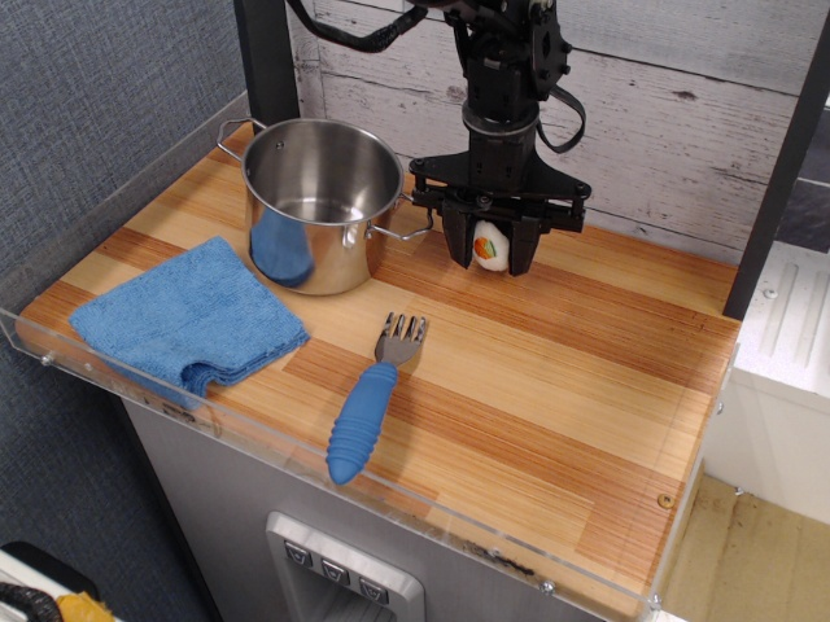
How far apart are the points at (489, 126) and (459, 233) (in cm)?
8.2
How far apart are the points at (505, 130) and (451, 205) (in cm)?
6.7
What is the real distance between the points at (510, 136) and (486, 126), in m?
0.01
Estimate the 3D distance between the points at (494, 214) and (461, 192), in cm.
2.4
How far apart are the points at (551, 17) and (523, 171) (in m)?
0.09
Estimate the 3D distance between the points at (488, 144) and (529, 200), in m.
0.05
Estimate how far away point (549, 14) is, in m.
0.36
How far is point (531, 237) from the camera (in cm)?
44.9
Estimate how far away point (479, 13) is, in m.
0.32
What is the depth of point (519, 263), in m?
0.47
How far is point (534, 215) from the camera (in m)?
0.44
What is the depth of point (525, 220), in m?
0.44
